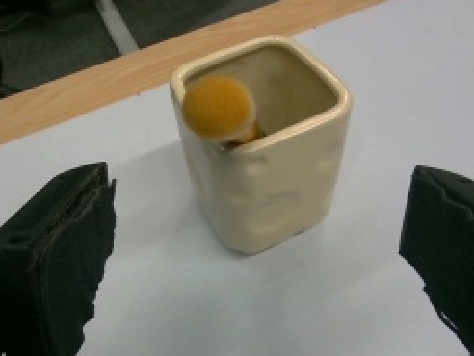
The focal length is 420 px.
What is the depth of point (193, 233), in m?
0.296
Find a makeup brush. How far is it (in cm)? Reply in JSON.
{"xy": [218, 101], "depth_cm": 15.7}
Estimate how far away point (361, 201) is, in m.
0.300
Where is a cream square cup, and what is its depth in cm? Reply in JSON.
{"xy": [263, 181], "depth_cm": 21.6}
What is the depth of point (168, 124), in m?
0.367
